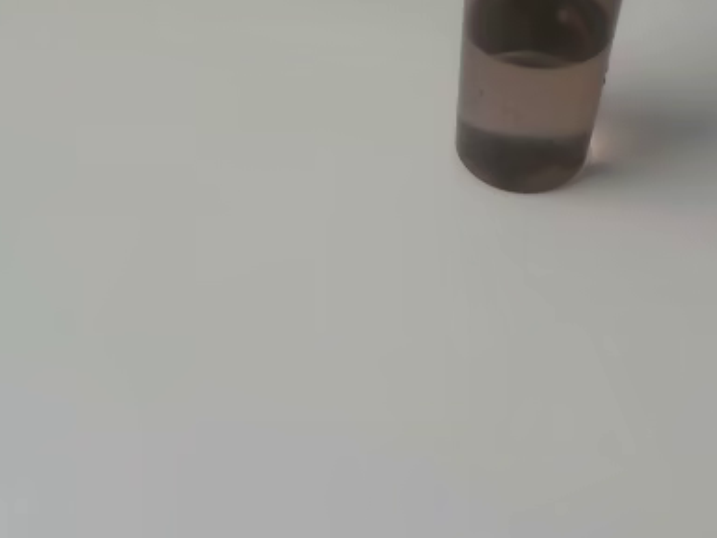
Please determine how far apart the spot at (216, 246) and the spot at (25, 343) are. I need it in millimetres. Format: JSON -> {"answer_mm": 88}
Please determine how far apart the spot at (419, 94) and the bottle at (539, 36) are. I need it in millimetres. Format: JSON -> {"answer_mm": 109}
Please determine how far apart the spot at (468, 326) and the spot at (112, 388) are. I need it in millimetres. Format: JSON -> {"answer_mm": 140}
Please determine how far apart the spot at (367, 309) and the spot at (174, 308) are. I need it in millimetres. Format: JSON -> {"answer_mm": 78}
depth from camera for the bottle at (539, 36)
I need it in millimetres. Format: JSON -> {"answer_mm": 440}
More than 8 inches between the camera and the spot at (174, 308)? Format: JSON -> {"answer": true}
